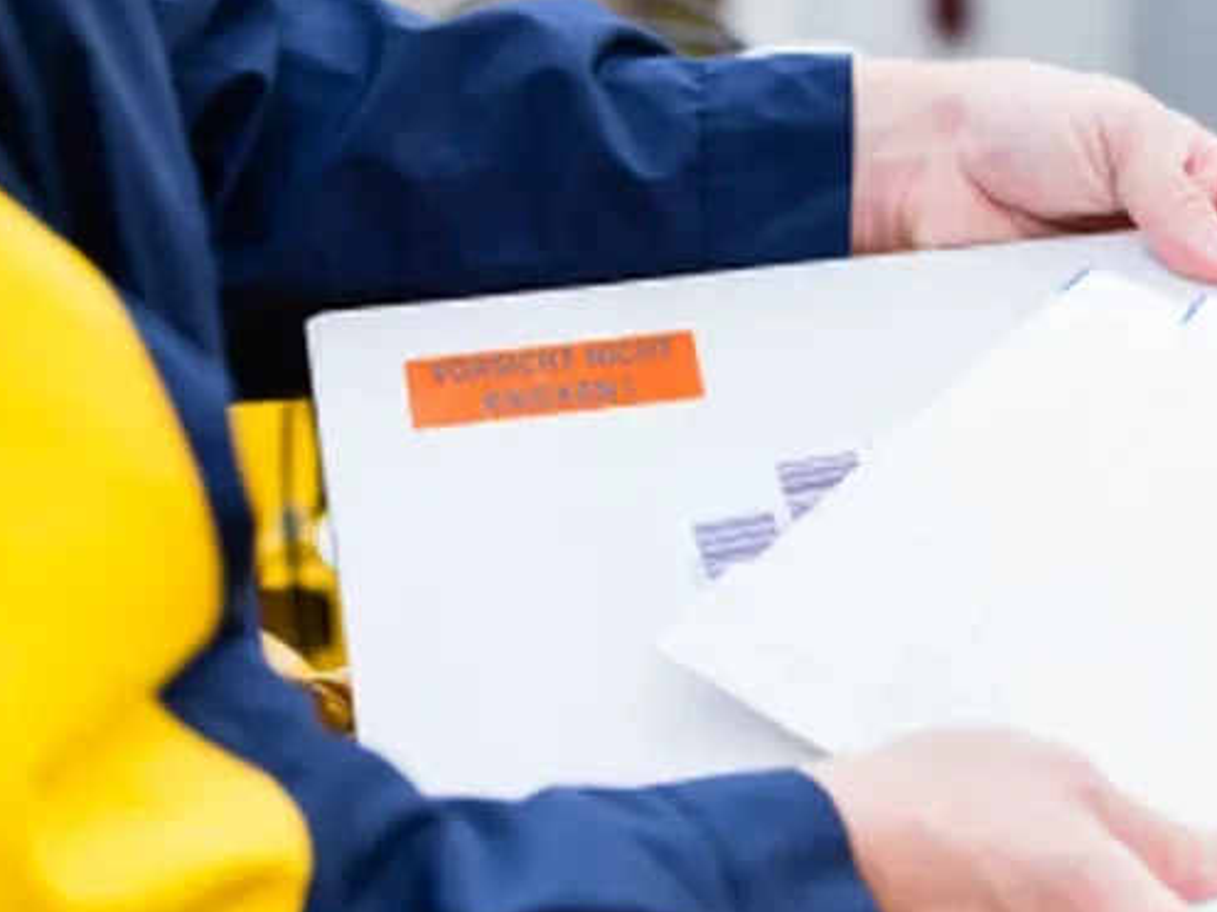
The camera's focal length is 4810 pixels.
Tell me how long the orange sticker label near <554, 379> is, end to end.
Answer: 0.09 m
Along the viewing direction, how far away is the white envelope near <615, 495>?
Answer: 1.44 m
In the actual world, the orange sticker label near <554, 379> is how far from the white envelope near <615, 495>?
Answer: 0.06 m
